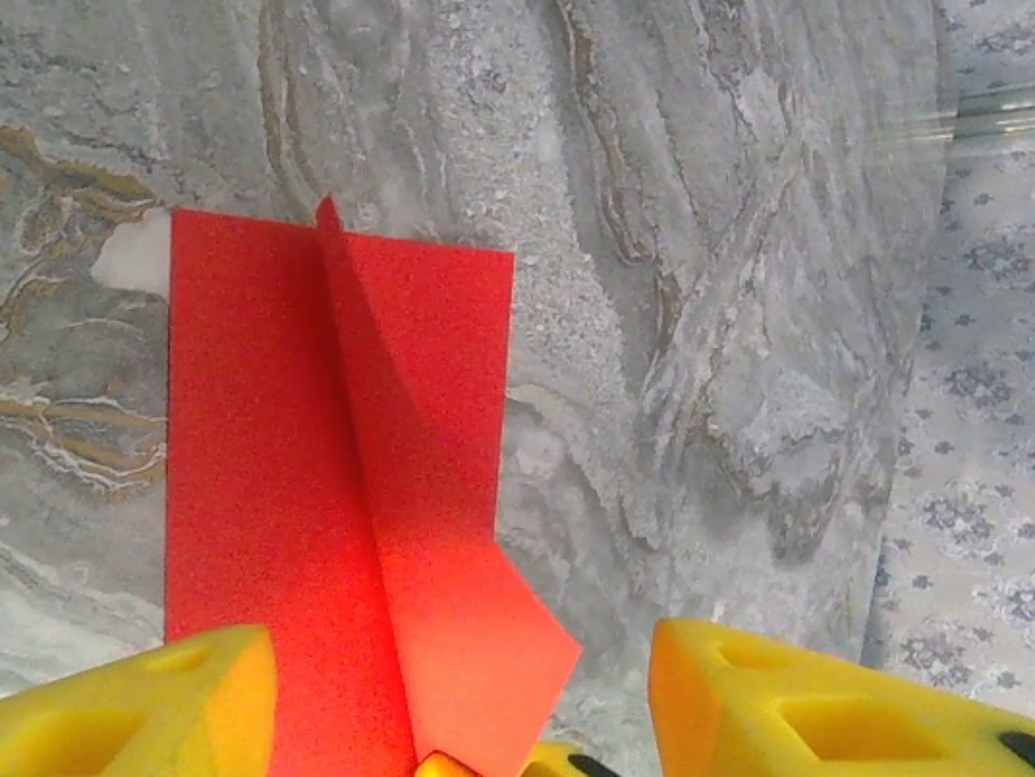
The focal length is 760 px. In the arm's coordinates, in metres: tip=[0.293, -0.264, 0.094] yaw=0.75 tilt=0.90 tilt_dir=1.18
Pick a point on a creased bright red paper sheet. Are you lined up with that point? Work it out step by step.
Creased bright red paper sheet: at (340, 356)
Going straight down, the gripper lands at: (147, 529)
Gap right in the image ≈ 0.046 m
Gap up in the image ≈ 0.031 m
Image right, in the arm's axes = (cos(yaw), sin(yaw)) = (cos(0.75), sin(0.75)) = (0.732, 0.682)
Image up, in the arm's axes = (-sin(yaw), cos(yaw)) = (-0.682, 0.732)
Move = gap right · image right + gap up · image up = 0.046 · (0.732, 0.682) + 0.031 · (-0.682, 0.732) = (0.013, 0.054) m
Goal = tip + move = (0.293, -0.264) + (0.013, 0.054) = (0.306, -0.210) m
Distance to move = √(0.013² + 0.054²) = 0.056 m
Lined up (within 0.02 m)? 0.056 ≥ 0.02, so no
